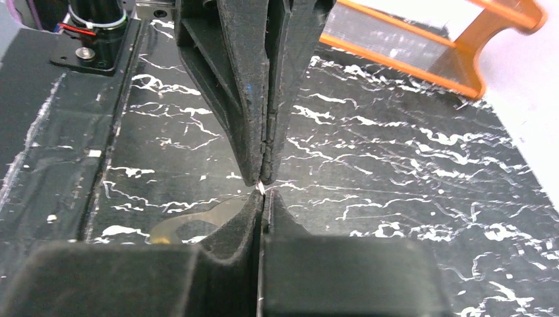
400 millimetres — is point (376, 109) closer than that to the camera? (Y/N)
N
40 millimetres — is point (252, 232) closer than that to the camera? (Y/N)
N
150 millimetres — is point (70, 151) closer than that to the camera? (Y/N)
N
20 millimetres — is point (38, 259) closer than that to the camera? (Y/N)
N
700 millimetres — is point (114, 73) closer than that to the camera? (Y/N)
Y
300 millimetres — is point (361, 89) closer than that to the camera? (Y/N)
N
